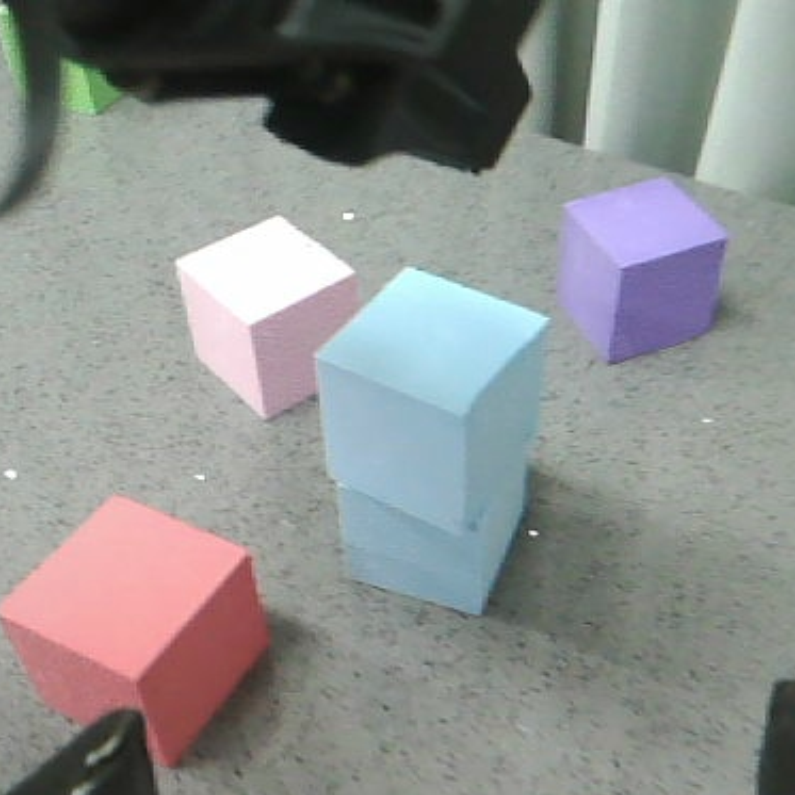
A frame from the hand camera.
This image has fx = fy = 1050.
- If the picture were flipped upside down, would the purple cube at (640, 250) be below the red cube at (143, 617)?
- yes
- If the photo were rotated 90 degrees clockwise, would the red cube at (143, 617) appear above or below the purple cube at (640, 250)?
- above
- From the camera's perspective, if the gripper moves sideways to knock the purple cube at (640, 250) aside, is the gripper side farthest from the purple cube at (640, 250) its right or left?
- left
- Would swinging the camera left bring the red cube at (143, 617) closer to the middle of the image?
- yes
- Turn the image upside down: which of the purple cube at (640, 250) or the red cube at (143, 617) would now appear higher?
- the red cube
